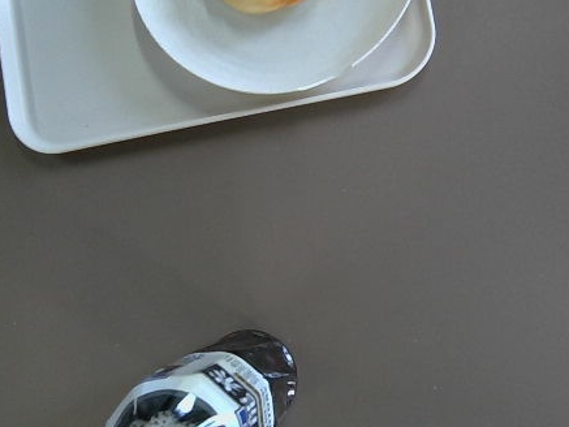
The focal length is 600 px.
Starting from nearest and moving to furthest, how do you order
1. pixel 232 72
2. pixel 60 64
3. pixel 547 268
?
pixel 547 268 → pixel 232 72 → pixel 60 64

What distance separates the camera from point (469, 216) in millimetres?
399

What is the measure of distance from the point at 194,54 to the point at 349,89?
0.365ft

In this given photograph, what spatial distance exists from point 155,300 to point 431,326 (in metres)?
0.193

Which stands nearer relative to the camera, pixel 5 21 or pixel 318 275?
pixel 318 275

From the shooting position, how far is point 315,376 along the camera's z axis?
0.405m

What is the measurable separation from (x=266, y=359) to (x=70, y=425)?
0.178 metres

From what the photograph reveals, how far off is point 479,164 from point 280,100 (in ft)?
0.465

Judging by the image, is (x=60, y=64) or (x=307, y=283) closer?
(x=307, y=283)

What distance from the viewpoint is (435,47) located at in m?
0.413

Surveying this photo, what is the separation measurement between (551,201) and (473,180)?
0.051 metres

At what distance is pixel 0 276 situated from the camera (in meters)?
0.447

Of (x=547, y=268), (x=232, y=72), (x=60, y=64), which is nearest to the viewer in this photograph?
(x=547, y=268)

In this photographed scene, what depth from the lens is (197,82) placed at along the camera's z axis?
1.428 ft

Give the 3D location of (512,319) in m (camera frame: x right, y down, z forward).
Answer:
(0.149, 0.069, 0.389)

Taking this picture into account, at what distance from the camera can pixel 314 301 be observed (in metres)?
0.410

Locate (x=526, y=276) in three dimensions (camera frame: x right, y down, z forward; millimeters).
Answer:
(158, 41, 390)

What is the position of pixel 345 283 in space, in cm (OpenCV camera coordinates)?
(4.2, 4.8, 40.8)

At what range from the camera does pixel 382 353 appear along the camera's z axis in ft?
1.311

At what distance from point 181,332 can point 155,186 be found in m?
0.106

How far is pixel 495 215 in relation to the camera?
0.397 metres

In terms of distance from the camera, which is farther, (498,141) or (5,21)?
(5,21)

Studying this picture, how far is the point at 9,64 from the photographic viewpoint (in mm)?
452
